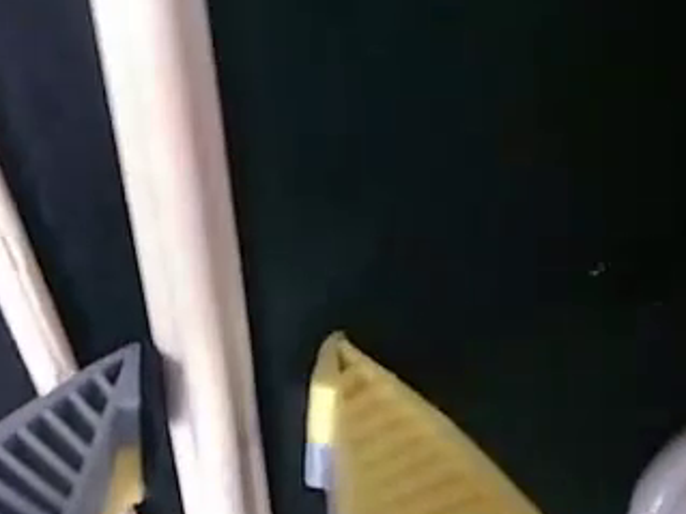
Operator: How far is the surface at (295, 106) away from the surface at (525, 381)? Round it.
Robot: Around 5 cm.
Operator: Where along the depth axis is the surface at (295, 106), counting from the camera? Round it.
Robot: Around 11 cm.
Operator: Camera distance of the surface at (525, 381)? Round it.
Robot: Around 13 cm.
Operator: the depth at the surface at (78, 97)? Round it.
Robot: Around 11 cm.
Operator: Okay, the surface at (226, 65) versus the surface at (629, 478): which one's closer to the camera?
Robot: The surface at (226, 65).
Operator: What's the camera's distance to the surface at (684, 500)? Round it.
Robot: Around 13 cm.
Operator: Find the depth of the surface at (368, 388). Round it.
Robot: Around 11 cm.
